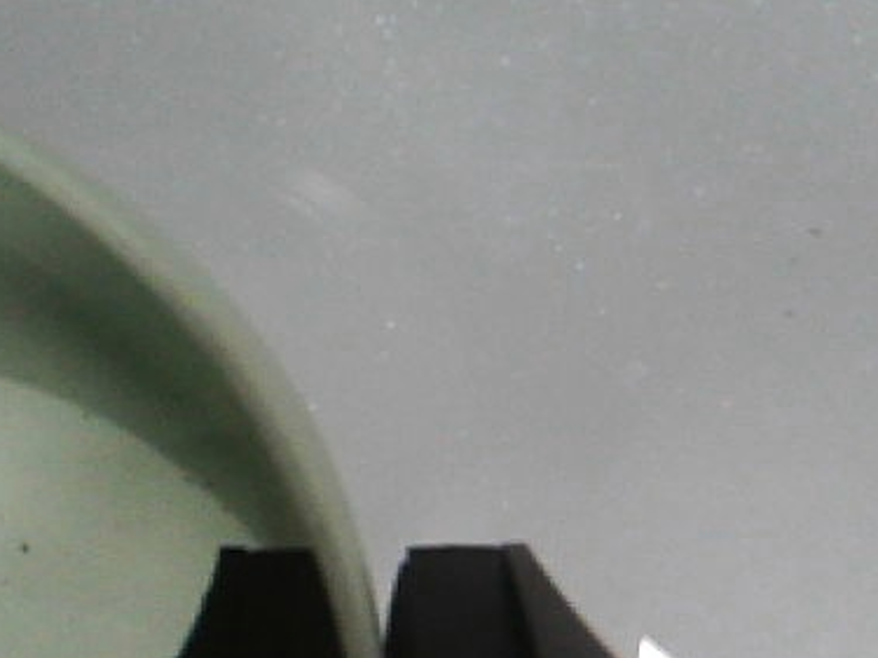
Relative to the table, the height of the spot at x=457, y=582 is 5 centimetres.
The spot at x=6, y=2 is 0 centimetres above the table.
